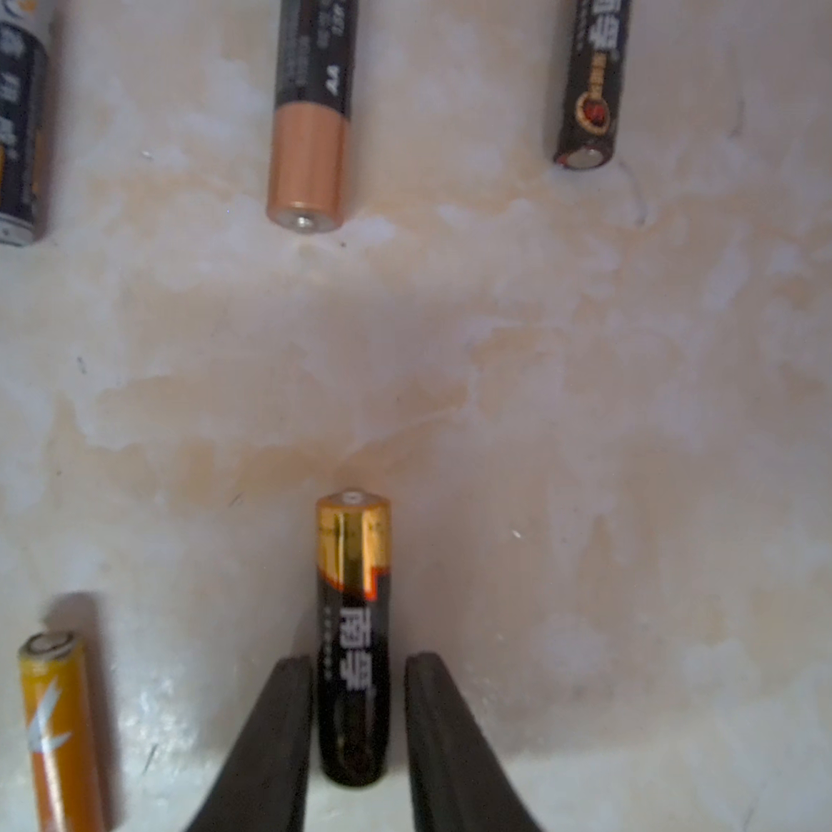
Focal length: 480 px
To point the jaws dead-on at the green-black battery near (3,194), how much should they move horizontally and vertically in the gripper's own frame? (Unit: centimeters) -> It's 6.1 centimeters to the left and 8.4 centimeters up in the gripper's frame.
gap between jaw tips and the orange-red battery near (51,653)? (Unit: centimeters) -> roughly 5.7 centimeters
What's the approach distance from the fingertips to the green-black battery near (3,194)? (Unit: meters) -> 0.028 meters from the fingertips.
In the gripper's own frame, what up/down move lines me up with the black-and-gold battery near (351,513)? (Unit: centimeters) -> It's 3.5 centimeters up in the gripper's frame.
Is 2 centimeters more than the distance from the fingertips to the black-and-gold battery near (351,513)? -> No.
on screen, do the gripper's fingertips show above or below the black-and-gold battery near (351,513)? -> In the image, the gripper's fingertips are below the black-and-gold battery near (351,513).
